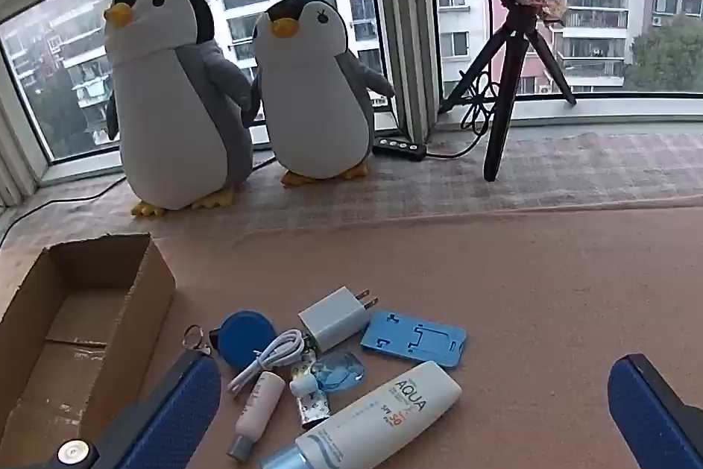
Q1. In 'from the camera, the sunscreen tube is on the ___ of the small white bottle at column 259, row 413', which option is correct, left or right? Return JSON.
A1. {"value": "right"}

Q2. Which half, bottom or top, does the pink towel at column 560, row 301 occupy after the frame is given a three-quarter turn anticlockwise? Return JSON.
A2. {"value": "bottom"}

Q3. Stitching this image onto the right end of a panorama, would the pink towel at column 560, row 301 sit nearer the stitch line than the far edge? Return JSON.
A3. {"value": "no"}

